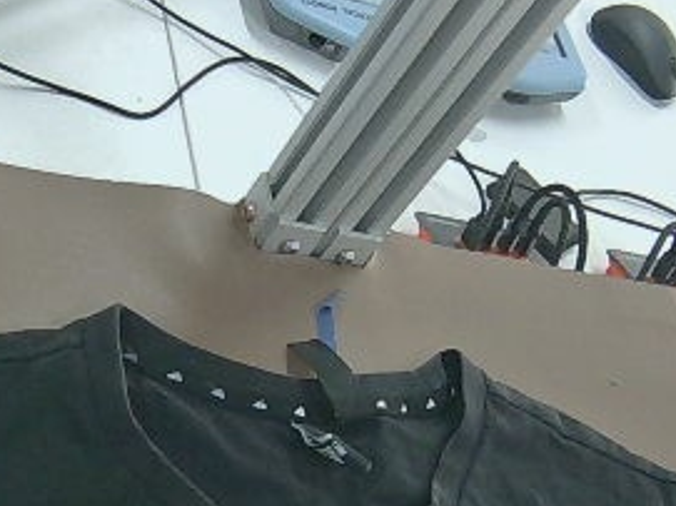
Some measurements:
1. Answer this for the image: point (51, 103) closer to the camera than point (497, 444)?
No.
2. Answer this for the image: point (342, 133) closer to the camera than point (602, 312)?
Yes.
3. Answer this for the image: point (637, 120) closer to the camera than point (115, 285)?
No.
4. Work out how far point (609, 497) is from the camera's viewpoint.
Around 0.582 metres.
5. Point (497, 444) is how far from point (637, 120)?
They're about 0.573 metres apart.
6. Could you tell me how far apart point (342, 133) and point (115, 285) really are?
roughly 0.120 metres
